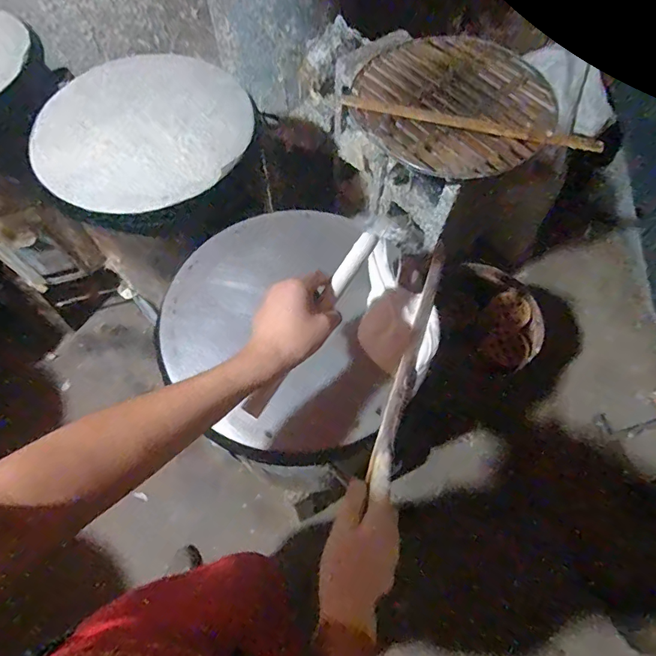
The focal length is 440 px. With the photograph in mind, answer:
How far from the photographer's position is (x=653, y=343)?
1.475 m

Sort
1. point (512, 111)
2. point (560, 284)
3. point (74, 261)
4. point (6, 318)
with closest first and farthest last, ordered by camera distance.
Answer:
point (512, 111) < point (74, 261) < point (6, 318) < point (560, 284)

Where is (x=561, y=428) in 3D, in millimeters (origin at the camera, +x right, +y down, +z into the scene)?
(772, 332, 1457)

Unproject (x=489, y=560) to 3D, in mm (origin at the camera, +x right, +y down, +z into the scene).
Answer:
(460, 664, 1257)

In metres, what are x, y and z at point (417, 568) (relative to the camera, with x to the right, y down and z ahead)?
(0.270, 0.725, 1.328)

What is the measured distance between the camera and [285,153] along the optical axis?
1.177 meters

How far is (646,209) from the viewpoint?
5.040 ft

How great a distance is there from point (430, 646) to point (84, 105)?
149.9 cm

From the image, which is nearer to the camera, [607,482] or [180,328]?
[180,328]

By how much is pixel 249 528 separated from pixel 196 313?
2.690ft

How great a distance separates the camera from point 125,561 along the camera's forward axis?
1.148 m

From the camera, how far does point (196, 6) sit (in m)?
1.273

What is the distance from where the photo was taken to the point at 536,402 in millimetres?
1528

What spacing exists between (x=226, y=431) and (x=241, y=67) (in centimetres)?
97.3

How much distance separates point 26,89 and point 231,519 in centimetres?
110.2

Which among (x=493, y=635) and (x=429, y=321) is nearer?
(x=429, y=321)

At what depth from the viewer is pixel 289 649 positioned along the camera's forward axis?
38.7 centimetres

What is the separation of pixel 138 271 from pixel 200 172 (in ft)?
1.081

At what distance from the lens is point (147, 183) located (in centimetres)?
69.7

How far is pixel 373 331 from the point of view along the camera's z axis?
58.8cm

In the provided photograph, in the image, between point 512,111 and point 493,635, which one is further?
point 493,635

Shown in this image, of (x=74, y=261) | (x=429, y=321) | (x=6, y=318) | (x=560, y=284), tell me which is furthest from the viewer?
(x=560, y=284)

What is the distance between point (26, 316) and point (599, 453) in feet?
5.742
